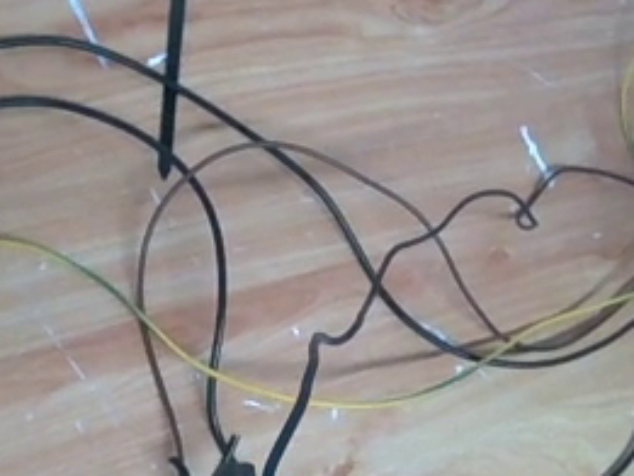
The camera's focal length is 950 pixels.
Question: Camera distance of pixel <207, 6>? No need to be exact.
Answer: About 33cm.

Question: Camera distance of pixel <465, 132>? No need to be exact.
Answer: About 37cm.

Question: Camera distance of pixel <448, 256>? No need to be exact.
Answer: About 35cm.

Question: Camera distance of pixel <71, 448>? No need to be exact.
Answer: About 27cm.

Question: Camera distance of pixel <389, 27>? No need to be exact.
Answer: About 37cm.

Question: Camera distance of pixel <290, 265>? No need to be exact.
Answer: About 32cm.

